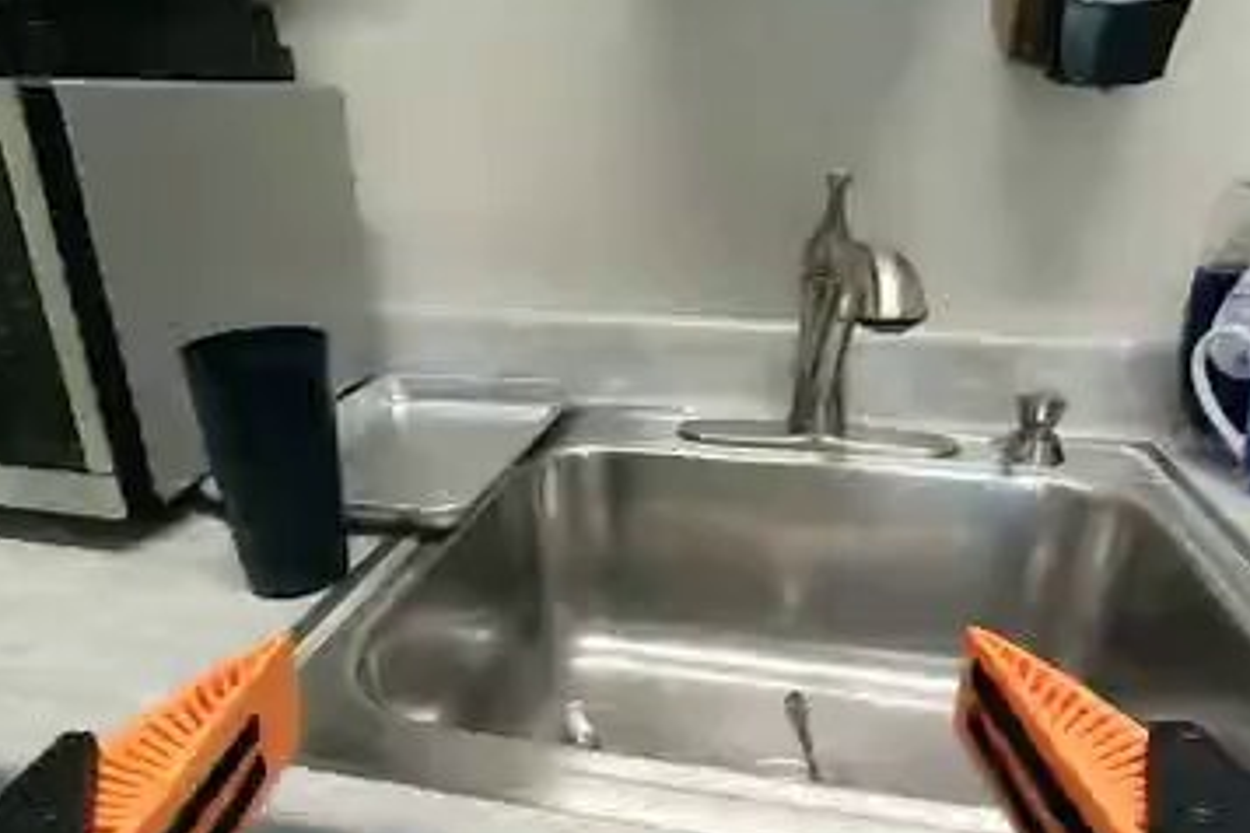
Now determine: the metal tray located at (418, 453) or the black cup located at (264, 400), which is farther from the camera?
metal tray
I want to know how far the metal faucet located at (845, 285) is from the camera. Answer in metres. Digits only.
0.664
